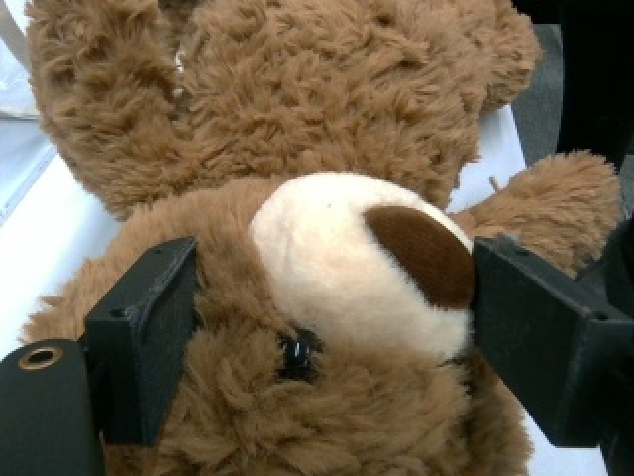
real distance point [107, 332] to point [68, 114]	0.124 m.
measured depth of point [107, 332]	0.061 m.
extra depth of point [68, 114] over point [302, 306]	0.065 m.
